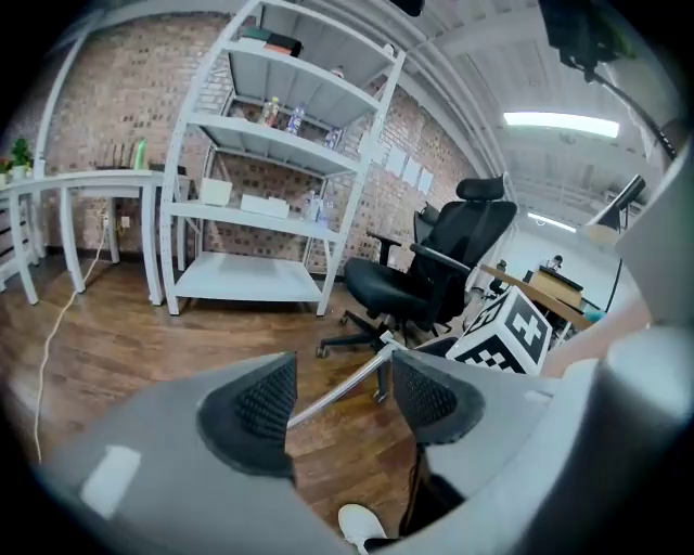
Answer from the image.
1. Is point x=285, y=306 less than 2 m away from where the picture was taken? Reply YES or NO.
YES
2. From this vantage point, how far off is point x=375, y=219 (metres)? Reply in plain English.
The distance from the camera to point x=375, y=219 is 1.783 m.
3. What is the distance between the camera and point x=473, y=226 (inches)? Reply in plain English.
Point x=473, y=226 is at a depth of 26.4 in.
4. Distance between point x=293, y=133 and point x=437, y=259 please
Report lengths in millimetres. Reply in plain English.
The actual distance between point x=293, y=133 and point x=437, y=259 is close to 903 mm.
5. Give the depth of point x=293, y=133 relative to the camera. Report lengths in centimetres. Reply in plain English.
Along the camera's viewing axis, point x=293, y=133 is 66.7 cm out.
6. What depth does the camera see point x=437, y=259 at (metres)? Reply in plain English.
The z-distance from the camera to point x=437, y=259 is 0.454 m.
